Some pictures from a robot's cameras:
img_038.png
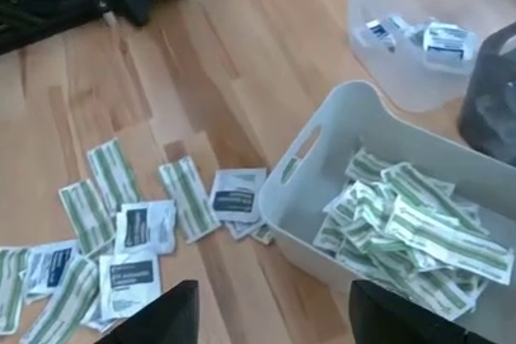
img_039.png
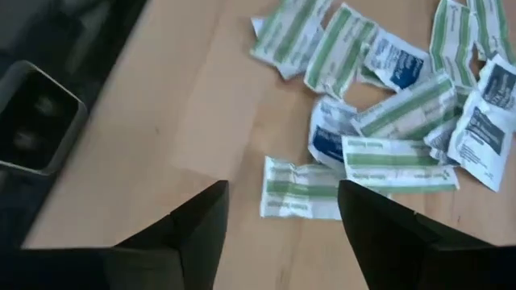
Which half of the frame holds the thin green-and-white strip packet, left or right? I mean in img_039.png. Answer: right
